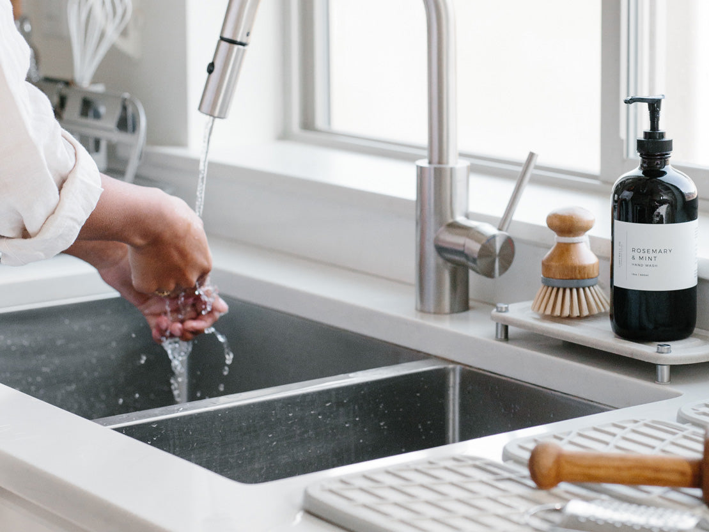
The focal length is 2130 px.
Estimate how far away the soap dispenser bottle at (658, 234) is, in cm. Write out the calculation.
Edge pixels: (654, 96), (654, 342)
Actual size across the line of sight ≈ 21.4 cm
Apparent size = 342 - 96 = 246 px
Depth = focal length * actual size / apparent size = 2130 * 21.4 / 246 = 185.3 cm
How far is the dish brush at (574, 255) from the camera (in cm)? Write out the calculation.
Edge pixels: (570, 207), (570, 317)
Actual size across the line of sight ≈ 10.2 cm
Apparent size = 317 - 207 = 110 px
Depth = focal length * actual size / apparent size = 2130 * 10.2 / 110 = 197.5 cm
